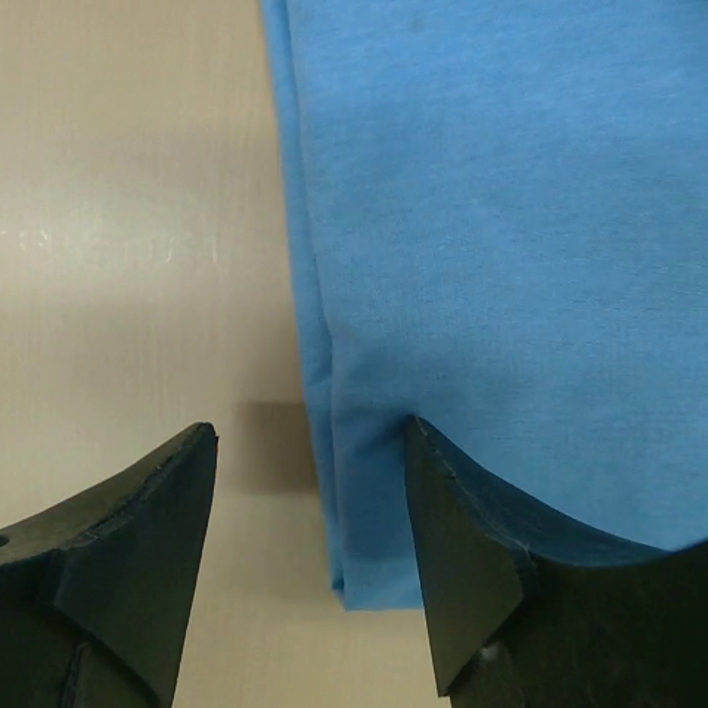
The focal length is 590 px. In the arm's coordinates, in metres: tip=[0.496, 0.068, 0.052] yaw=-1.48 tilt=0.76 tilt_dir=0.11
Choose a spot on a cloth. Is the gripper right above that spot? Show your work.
Cloth: at (543, 191)
Going straight down, the gripper lands at: (311, 420)
Offset right in the image ~ 0.062 m
Offset up in the image ~ 0.062 m
Image right, in the arm's axes = (cos(yaw), sin(yaw)) = (cos(-1.48), sin(-1.48)) = (0.091, -0.996)
Image up, in the arm's axes = (-sin(yaw), cos(yaw)) = (0.996, 0.091)
Move = offset right * image right + offset up * image up = 0.062 * (0.091, -0.996) + 0.062 * (0.996, 0.091) = (0.067, -0.056) m
Goal = tip + move = (0.496, 0.068) + (0.067, -0.056) = (0.563, 0.012) m
Length of the move = sqrt(0.067**2 + (-0.056)**2) = 0.087 m
Lined up (within 0.02 m)? 0.087 >= 0.02, so no
